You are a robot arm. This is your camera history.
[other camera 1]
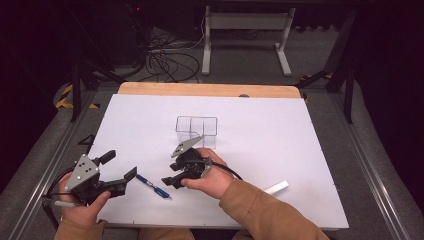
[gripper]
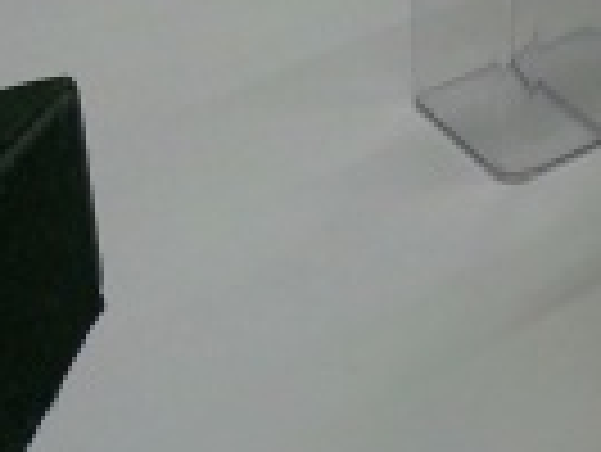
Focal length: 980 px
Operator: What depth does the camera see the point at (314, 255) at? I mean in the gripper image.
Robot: 30 cm
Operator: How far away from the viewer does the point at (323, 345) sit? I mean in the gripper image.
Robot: 27 cm
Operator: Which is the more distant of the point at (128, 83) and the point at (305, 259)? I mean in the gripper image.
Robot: the point at (128, 83)
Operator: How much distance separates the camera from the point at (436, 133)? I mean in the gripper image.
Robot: 34 cm
